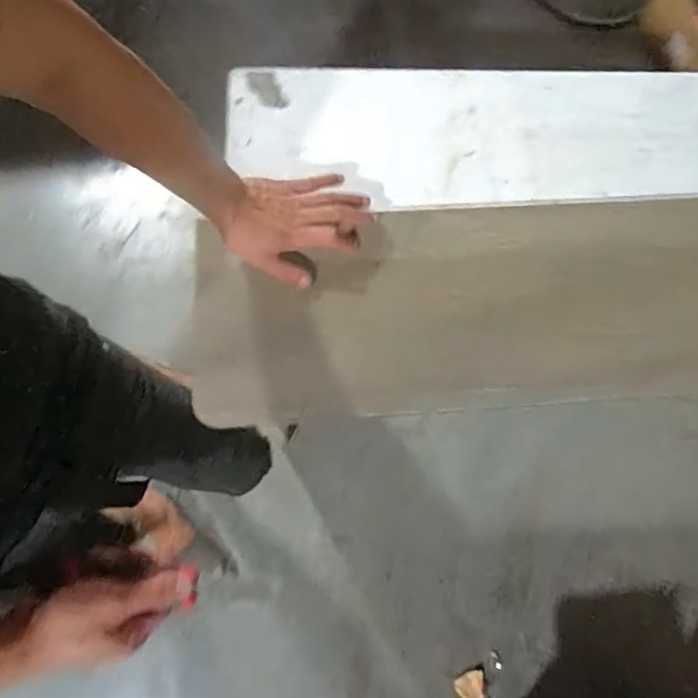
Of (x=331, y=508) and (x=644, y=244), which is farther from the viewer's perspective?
(x=331, y=508)

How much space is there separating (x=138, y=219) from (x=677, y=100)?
1.273 meters

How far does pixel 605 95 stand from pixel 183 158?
1.855ft

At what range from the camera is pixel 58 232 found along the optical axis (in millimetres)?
1403

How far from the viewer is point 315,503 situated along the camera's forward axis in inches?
56.29

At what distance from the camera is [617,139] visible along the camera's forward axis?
704mm

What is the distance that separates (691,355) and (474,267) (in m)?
0.258

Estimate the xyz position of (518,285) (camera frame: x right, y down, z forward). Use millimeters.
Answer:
(196, -75, 634)

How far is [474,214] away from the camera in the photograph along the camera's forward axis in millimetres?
652

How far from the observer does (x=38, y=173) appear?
1.413 meters

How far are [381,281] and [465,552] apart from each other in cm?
95.2

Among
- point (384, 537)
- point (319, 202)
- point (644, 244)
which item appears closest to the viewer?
point (319, 202)

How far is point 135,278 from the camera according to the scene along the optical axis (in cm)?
142.6

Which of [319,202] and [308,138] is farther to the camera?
[308,138]

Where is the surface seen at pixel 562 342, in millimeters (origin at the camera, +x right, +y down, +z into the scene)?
(238, -9, 618)

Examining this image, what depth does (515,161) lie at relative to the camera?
2.280ft

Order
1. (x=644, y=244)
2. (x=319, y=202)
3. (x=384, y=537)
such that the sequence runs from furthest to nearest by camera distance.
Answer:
(x=384, y=537) > (x=644, y=244) > (x=319, y=202)

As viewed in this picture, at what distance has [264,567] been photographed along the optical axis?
141.5cm

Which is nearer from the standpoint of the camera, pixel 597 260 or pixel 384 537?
pixel 597 260

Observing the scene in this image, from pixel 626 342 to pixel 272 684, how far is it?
1.142 m

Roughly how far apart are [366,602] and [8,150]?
57.60 inches

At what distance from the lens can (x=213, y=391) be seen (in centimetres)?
62.5

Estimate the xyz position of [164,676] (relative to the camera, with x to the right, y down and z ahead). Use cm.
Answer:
(-43.1, 75.4, 135.6)
